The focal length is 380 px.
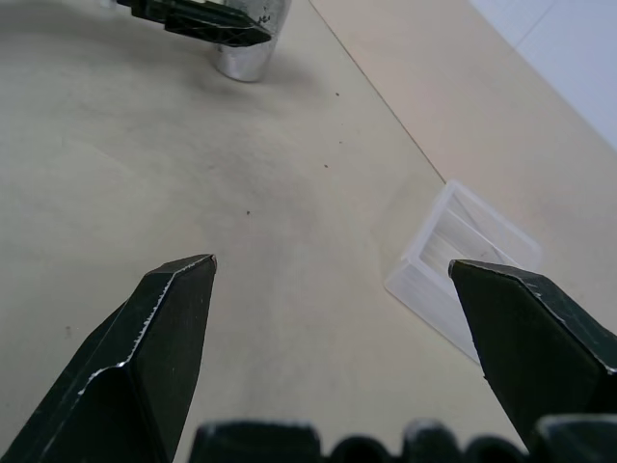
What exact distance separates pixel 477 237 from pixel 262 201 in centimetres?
18.7

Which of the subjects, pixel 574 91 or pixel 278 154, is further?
pixel 574 91

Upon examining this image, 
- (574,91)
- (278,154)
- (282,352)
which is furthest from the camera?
(574,91)

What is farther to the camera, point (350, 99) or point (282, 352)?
point (350, 99)

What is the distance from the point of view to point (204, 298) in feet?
0.315

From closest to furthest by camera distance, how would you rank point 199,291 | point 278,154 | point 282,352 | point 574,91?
1. point 199,291
2. point 282,352
3. point 278,154
4. point 574,91

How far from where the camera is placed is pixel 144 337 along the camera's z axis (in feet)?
0.203

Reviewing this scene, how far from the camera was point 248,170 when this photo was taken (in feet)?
0.948

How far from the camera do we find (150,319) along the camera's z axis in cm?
6.5

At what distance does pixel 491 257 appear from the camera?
0.318m

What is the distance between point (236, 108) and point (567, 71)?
61.0 cm

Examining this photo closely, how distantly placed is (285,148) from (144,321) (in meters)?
0.267

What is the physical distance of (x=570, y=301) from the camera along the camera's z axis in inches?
2.71

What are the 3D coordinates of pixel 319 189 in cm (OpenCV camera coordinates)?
(1.3, -3.3, 30.6)

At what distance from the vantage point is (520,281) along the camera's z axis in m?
0.074

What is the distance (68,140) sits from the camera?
0.805 feet

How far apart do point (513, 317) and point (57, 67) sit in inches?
12.79

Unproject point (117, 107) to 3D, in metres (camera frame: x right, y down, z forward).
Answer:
(-0.135, -0.090, 0.273)

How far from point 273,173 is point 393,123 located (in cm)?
17.0

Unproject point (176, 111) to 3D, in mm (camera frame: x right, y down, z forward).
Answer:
(-98, -93, 293)

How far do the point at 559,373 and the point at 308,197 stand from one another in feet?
0.794

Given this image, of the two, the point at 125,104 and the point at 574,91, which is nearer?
the point at 125,104

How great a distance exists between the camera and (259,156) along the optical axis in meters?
0.301
